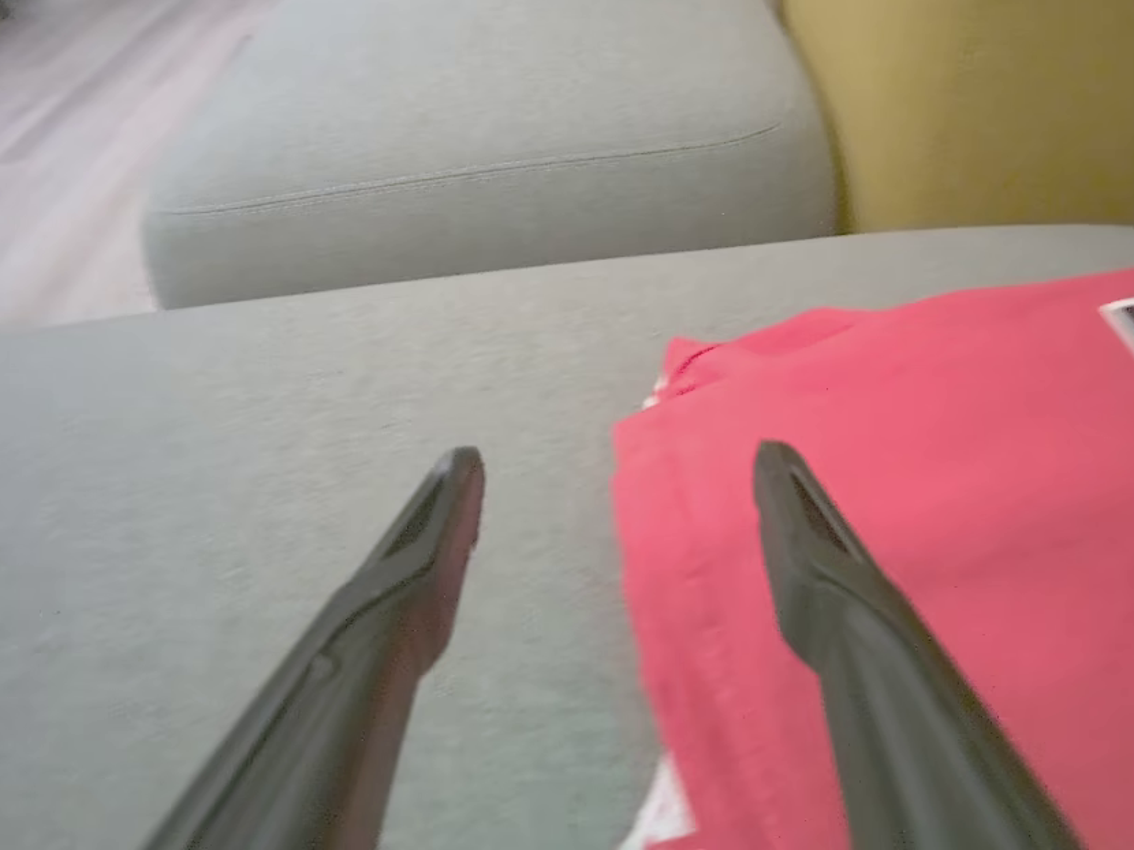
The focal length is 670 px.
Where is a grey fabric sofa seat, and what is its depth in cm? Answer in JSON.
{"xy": [514, 96], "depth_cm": 50.1}
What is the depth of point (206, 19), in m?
1.914
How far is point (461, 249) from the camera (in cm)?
49.6
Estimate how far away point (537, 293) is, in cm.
32.7
